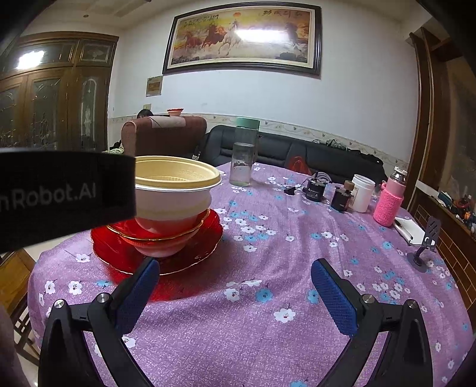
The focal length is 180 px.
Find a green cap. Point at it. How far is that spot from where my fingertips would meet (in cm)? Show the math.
Where the fingertips would meet: pixel (236, 255), depth ~ 12.9 cm
Green cap: pixel (242, 121), depth ~ 47.7 cm
Forward = object depth - fingertip depth = 47.7 - 12.9 = 34.8 cm
Right of the fingertips ~ 1.8 cm
Down from the fingertips ~ -27.3 cm
Straight-line distance = sqrt(forward**2 + right**2 + down**2) = sqrt(34.8**2 + 1.8**2 + (-27.3)**2) = 44.3 cm
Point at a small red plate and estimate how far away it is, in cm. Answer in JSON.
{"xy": [111, 249], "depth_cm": 21.0}
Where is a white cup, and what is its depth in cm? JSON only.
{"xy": [364, 187], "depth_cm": 46.2}
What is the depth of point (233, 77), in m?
1.616
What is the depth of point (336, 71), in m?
1.223
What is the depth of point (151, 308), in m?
0.161
